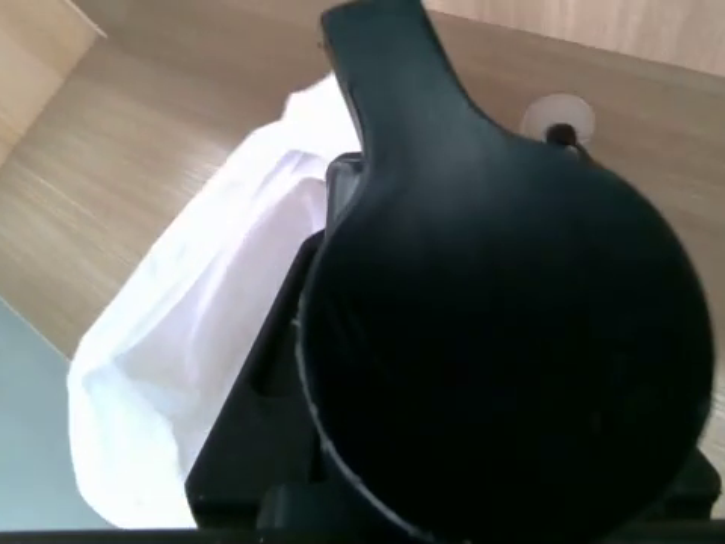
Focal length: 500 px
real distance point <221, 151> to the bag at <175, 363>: 228 mm.
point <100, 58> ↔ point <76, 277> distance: 307 mm.
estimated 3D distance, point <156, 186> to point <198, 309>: 196 mm.
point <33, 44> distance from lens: 581 mm.
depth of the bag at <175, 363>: 381 mm.
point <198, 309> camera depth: 383 mm.
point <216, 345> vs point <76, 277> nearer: Point <216, 345>.
